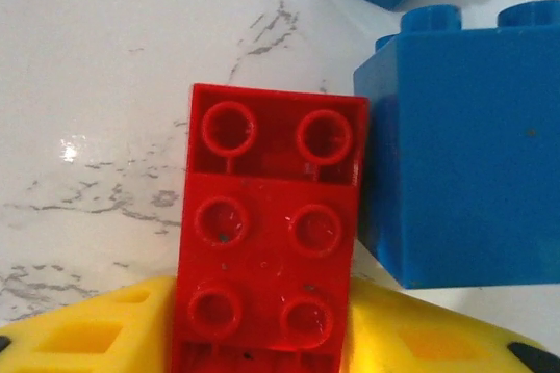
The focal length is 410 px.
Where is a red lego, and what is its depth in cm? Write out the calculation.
Position in the image: (277, 157)
Opposite edges: (181, 251), (349, 265)
Apparent size = sqrt((349 - 181)^2 + (265 - 251)^2) = 169 px
Real size: about 3.0 cm
Distance = focal length * real size / apparent size = 410 * 3.0 / 169 = 7.3 cm
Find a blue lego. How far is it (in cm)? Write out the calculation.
Position in the image: (476, 193)
Opposite edges: (470, 30), (477, 285)
Apparent size = sqrt((477 - 470)^2 + (285 - 30)^2) = 255 px
Real size: about 3.7 cm
Distance = focal length * real size / apparent size = 410 * 3.7 / 255 = 5.9 cm
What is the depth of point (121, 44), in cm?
9.1
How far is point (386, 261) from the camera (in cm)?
6.7
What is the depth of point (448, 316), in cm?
7.2
